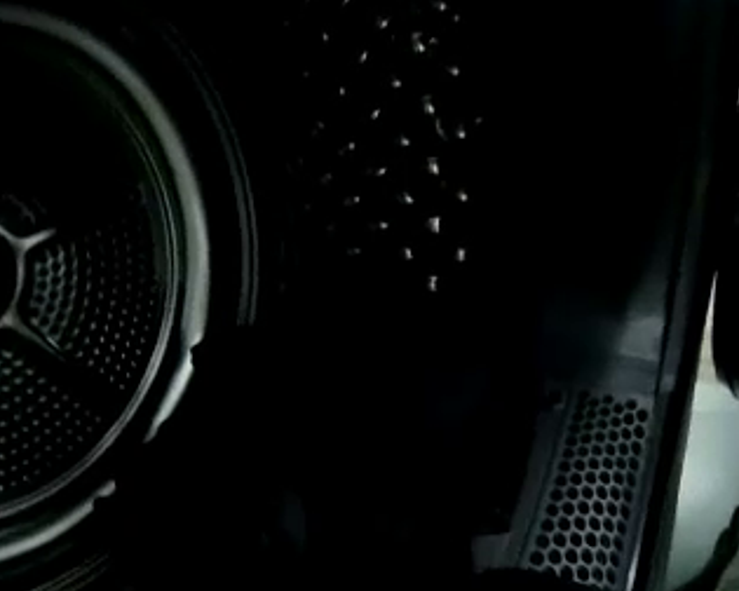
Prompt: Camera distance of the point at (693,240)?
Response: 4.6in

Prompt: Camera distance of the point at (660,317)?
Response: 5.1in

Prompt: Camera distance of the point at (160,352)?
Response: 15.3in

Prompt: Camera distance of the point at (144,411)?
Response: 14.3in

